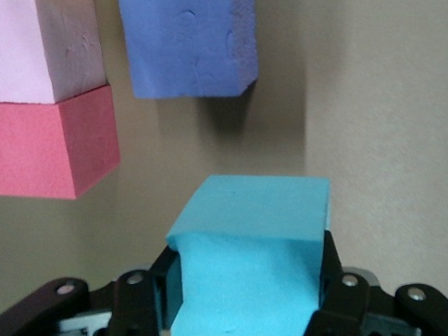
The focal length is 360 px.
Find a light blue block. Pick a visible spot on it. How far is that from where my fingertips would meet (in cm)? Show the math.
Where the fingertips would meet: pixel (254, 260), depth ~ 16.4 cm
Light blue block: pixel (248, 233), depth ~ 12.8 cm
Forward = object depth - fingertip depth = 12.8 - 16.4 = -3.6 cm
Right of the fingertips ~ 0.0 cm
Down from the fingertips ~ -2.3 cm
Straight-line distance = sqrt(forward**2 + right**2 + down**2) = sqrt((-3.6)**2 + 0.0**2 + (-2.3)**2) = 4.3 cm
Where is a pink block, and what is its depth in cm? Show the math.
Pixel: (38, 150)
Opposite edges: (42, 104), (54, 197)
Span in pixels = sqrt((54 - 42)**2 + (197 - 104)**2) = 94 px
Real span ~ 5.6 cm
Distance = focal length * real span / span in pixels = 360 * 5.6 / 94 = 21.4 cm
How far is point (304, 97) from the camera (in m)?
0.237
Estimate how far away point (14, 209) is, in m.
0.295
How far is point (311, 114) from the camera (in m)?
0.240
